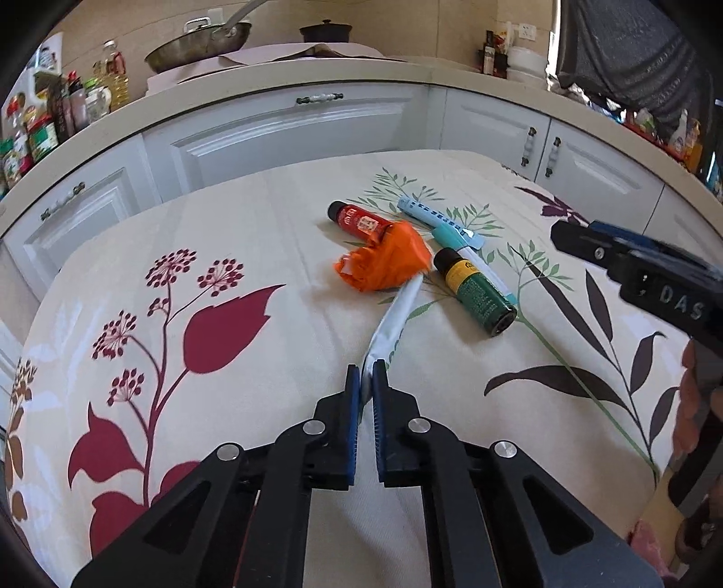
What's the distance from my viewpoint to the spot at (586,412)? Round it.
It's about 12 cm away.
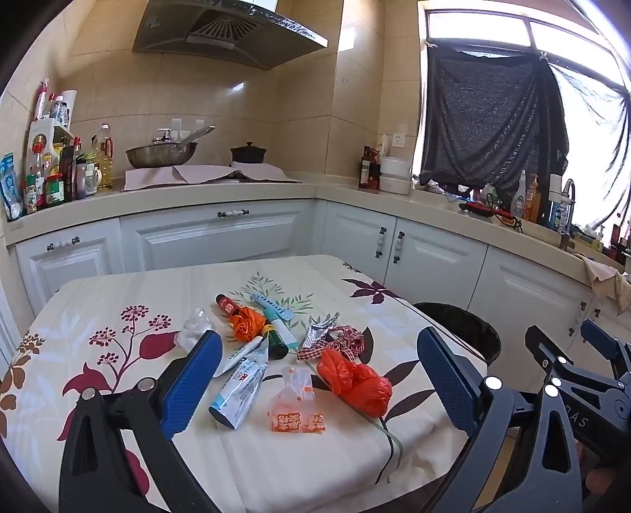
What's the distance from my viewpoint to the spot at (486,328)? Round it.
It's about 51 cm away.
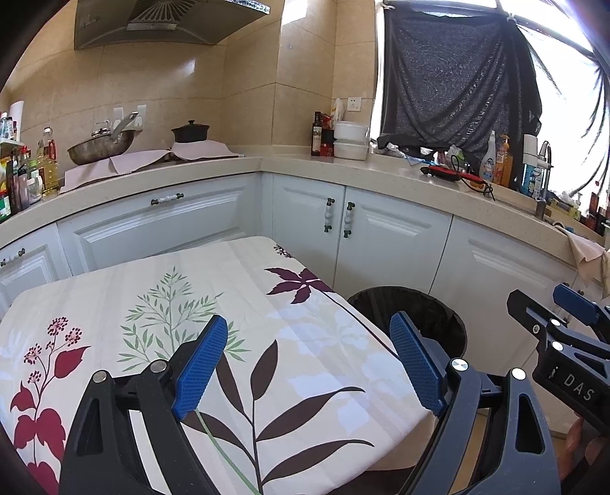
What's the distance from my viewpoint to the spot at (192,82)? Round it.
It's about 92 cm away.
